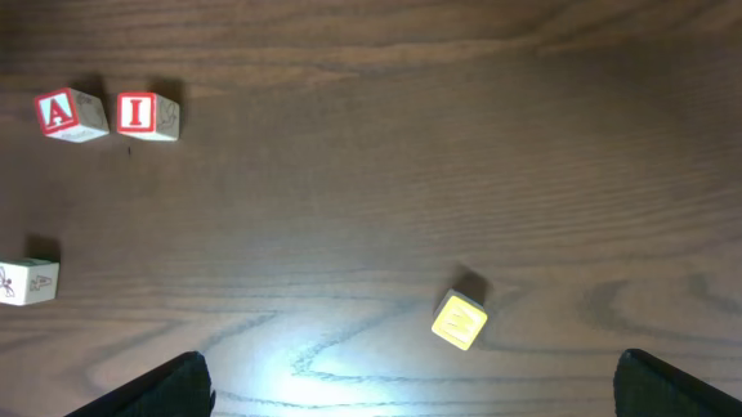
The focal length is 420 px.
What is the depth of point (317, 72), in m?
0.329
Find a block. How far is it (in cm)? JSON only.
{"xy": [68, 108], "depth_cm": 31.1}
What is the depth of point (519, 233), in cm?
32.2
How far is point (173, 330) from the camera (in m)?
0.340
